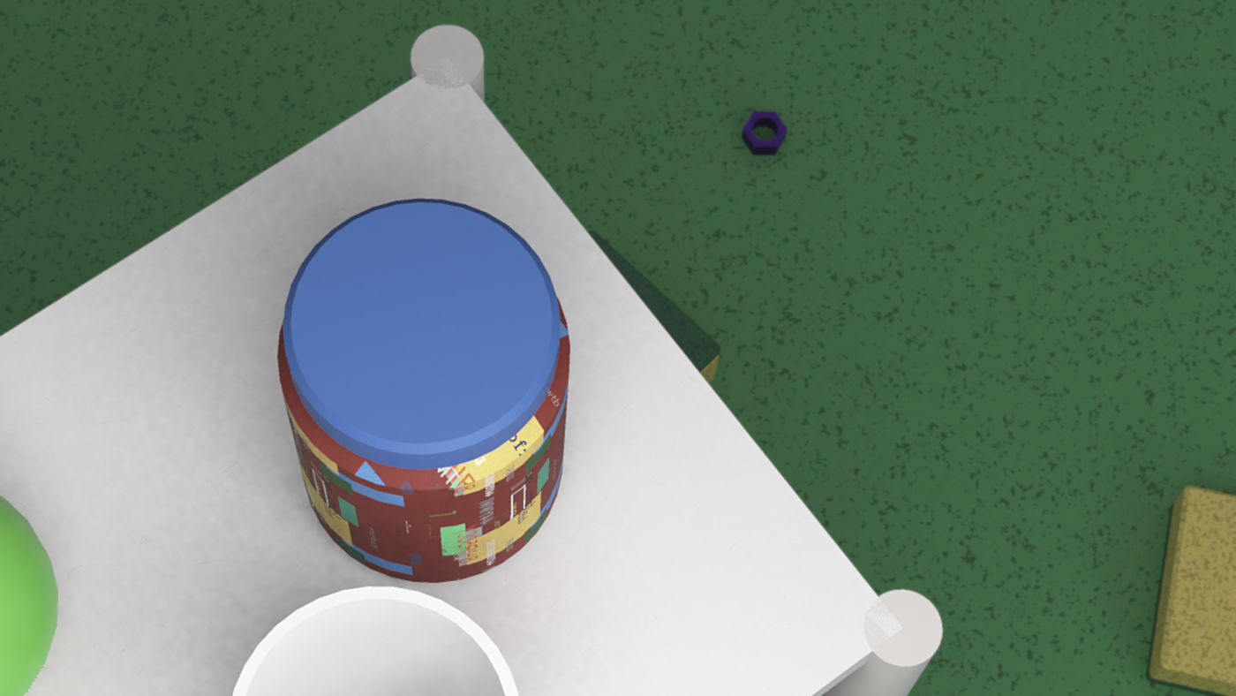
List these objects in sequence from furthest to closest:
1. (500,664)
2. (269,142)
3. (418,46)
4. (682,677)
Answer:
1. (269,142)
2. (418,46)
3. (682,677)
4. (500,664)

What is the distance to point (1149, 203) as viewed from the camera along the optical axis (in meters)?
1.21

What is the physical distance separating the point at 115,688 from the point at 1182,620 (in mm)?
592

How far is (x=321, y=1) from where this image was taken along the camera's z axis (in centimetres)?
123.1

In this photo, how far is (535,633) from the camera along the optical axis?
0.67 metres

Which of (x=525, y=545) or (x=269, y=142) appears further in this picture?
(x=269, y=142)

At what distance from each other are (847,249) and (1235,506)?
8.70 inches

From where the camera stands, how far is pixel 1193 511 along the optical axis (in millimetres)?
1121

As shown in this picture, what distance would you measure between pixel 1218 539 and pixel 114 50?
0.58 metres

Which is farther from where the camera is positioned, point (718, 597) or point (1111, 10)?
point (1111, 10)

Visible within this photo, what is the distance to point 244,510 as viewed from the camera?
675 mm

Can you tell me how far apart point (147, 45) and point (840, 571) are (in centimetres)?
65.2

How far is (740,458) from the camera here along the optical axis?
0.69 metres

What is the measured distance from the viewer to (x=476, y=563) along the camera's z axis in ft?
2.15

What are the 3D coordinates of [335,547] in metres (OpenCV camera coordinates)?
(-0.078, 0.055, 0.672)

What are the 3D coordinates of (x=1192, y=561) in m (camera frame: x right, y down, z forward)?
(0.261, 0.097, 1.112)

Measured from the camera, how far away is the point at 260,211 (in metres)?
0.71
